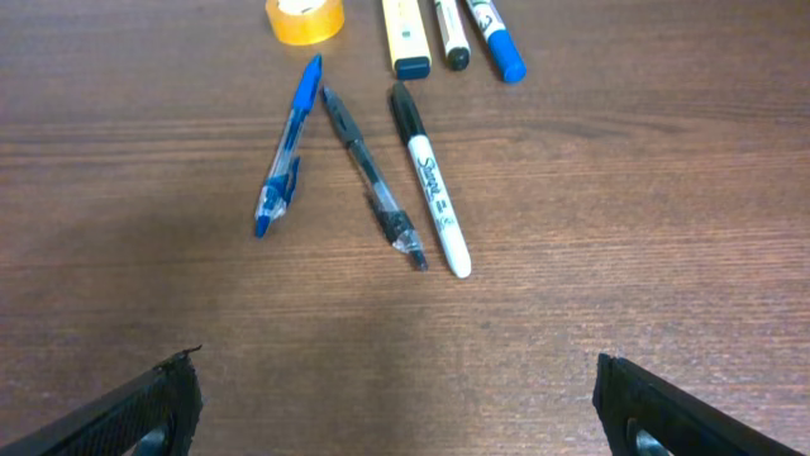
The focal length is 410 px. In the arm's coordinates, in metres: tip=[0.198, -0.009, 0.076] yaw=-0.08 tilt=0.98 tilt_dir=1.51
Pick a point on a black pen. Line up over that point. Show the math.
Black pen: pixel (392, 217)
Going straight down, the gripper lands at: (408, 421)
Offset right in the image ≈ -0.008 m
Offset up in the image ≈ 0.096 m
Image right, in the arm's axes = (cos(yaw), sin(yaw)) = (cos(-0.08), sin(-0.08)) = (0.997, -0.080)
Image up, in the arm's axes = (-sin(yaw), cos(yaw)) = (0.080, 0.997)
Move = offset right × image right + offset up × image up = -0.008 × (0.997, -0.080) + 0.096 × (0.080, 0.997) = (0.000, 0.096) m
Target = tip + move = (0.198, -0.009) + (0.000, 0.096) = (0.198, 0.087) m
Length of the move = √(0.000² + 0.096²) = 0.096 m
Lined up to begin with (within 0.02 m)? 0.096 ≥ 0.02, so no
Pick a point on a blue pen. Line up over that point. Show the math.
Blue pen: pixel (280, 184)
Going straight down, the gripper lands at: (408, 421)
Offset right in the image ≈ -0.070 m
Offset up in the image ≈ 0.117 m
Image right, in the arm's axes = (cos(yaw), sin(yaw)) = (cos(-0.08), sin(-0.08)) = (0.997, -0.080)
Image up, in the arm's axes = (-sin(yaw), cos(yaw)) = (0.080, 0.997)
Move = offset right × image right + offset up × image up = -0.070 × (0.997, -0.080) + 0.117 × (0.080, 0.997) = (-0.060, 0.122) m
Target = tip + move = (0.198, -0.009) + (-0.060, 0.122) = (0.138, 0.113) m
Length of the move = √((-0.060)² + 0.122²) = 0.136 m
Lined up to begin with (within 0.02 m)? 0.136 ≥ 0.02, so no
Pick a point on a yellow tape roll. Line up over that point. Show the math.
Yellow tape roll: pixel (305, 19)
Going straight down, the gripper lands at: (408, 421)
Offset right in the image ≈ -0.071 m
Offset up in the image ≈ 0.255 m
Image right, in the arm's axes = (cos(yaw), sin(yaw)) = (cos(-0.08), sin(-0.08)) = (0.997, -0.080)
Image up, in the arm's axes = (-sin(yaw), cos(yaw)) = (0.080, 0.997)
Move = offset right × image right + offset up × image up = -0.071 × (0.997, -0.080) + 0.255 × (0.080, 0.997) = (-0.050, 0.260) m
Target = tip + move = (0.198, -0.009) + (-0.050, 0.260) = (0.148, 0.251) m
Length of the move = √((-0.050)² + 0.260²) = 0.265 m
Lined up to begin with (within 0.02 m)? 0.265 ≥ 0.02, so no
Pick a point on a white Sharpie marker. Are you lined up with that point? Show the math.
White Sharpie marker: pixel (403, 107)
Going straight down, the gripper lands at: (408, 421)
Offset right in the image ≈ -0.002 m
Offset up in the image ≈ 0.172 m
Image right, in the arm's axes = (cos(yaw), sin(yaw)) = (cos(-0.08), sin(-0.08)) = (0.997, -0.080)
Image up, in the arm's axes = (-sin(yaw), cos(yaw)) = (0.080, 0.997)
Move = offset right × image right + offset up × image up = -0.002 × (0.997, -0.080) + 0.172 × (0.080, 0.997) = (0.012, 0.172) m
Target = tip + move = (0.198, -0.009) + (0.012, 0.172) = (0.210, 0.163) m
Length of the move = √(0.012² + 0.172²) = 0.172 m
Lined up (within 0.02 m)? 0.172 ≥ 0.02, so no
